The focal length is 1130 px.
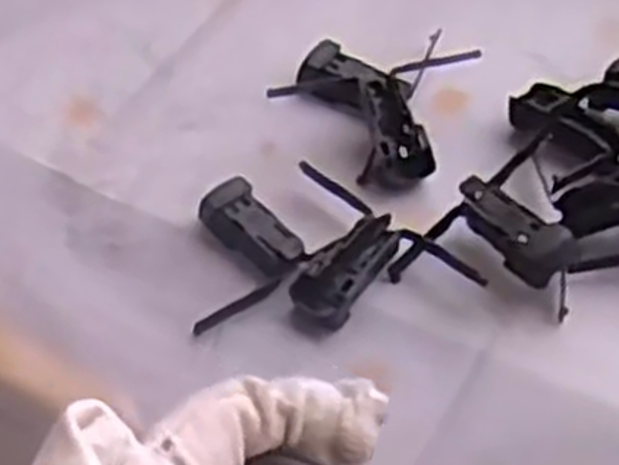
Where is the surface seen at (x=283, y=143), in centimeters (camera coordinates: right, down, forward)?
(-1.0, -3.6, 45.5)

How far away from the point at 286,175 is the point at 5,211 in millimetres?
109

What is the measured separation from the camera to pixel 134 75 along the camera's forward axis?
0.48m

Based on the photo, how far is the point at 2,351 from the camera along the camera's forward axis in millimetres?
393

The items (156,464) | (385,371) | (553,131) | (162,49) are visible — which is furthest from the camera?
(162,49)

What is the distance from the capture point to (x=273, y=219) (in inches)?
16.38

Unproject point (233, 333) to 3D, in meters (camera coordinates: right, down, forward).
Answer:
(-0.027, 0.036, 0.397)

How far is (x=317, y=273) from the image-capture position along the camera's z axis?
0.40 m

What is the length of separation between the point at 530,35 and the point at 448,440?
205mm

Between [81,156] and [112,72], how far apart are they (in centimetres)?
5.0

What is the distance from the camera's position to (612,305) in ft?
1.32

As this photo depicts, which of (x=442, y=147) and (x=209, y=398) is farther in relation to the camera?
(x=442, y=147)

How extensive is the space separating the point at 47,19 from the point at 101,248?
0.13 meters

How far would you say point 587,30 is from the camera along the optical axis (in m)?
0.49

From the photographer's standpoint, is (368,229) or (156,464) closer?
(156,464)

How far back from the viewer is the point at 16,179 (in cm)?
43.4

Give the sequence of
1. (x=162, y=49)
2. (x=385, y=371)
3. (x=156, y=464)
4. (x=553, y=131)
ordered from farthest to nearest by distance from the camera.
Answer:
(x=162, y=49) → (x=553, y=131) → (x=385, y=371) → (x=156, y=464)

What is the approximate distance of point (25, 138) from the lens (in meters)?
0.45

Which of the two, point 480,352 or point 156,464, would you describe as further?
point 480,352

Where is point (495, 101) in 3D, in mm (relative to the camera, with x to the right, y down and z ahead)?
(76, -53, 464)

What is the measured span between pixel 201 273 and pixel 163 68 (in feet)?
0.37

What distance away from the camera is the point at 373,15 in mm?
501

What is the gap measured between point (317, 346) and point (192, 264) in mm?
60
